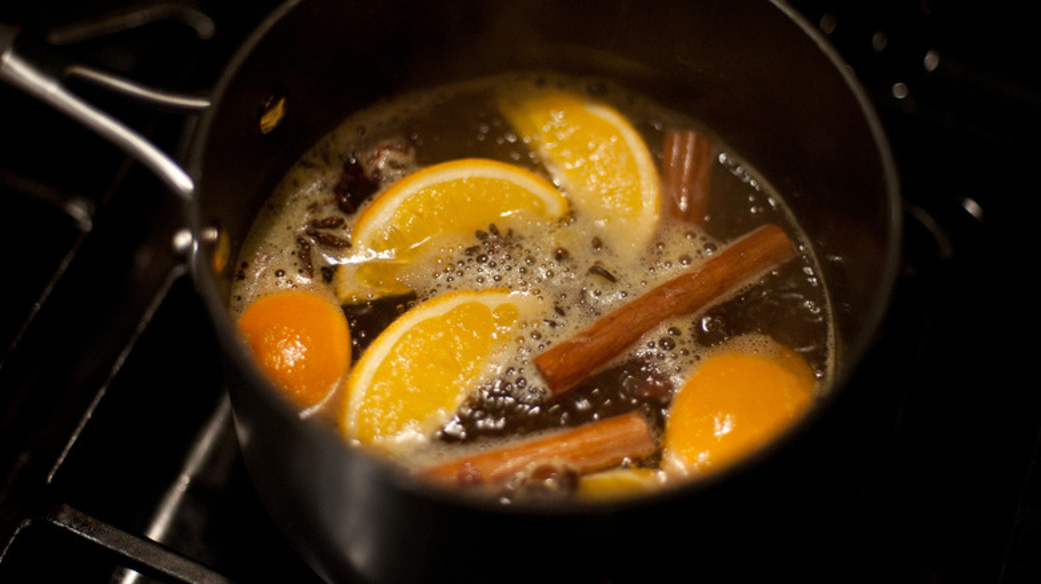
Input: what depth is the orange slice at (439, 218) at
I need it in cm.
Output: The orange slice at (439, 218) sits about 40 cm away.
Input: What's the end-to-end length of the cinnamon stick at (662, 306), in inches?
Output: 3 in.
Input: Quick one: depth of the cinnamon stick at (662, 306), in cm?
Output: Approximately 39 cm.
